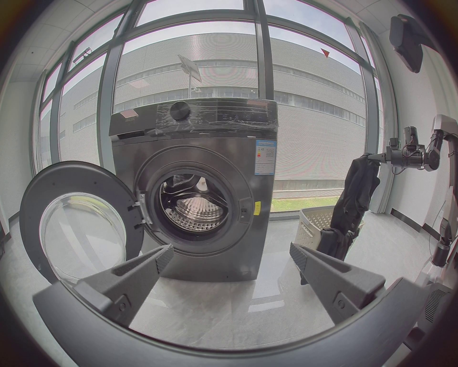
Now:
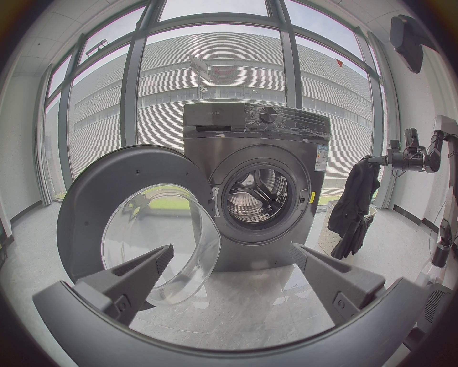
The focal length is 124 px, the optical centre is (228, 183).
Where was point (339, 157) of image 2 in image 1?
[326, 156]
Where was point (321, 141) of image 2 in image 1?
[262, 135]
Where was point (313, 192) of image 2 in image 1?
[258, 202]
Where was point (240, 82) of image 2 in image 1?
[207, 80]
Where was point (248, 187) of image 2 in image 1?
[203, 192]
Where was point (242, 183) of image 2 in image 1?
[197, 187]
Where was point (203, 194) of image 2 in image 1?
[119, 201]
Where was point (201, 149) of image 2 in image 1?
[125, 157]
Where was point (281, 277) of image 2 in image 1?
[235, 292]
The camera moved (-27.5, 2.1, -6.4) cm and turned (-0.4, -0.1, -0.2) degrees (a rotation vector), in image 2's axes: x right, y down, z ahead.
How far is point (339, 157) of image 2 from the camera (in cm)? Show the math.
Same point in image 1: (326, 156)
Lens distortion: too large to triangulate
Estimated depth ≈ 113.2 cm
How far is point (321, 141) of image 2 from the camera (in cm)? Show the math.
Same point in image 1: (262, 135)
Lens distortion: too large to triangulate
Estimated depth ≈ 42.2 cm
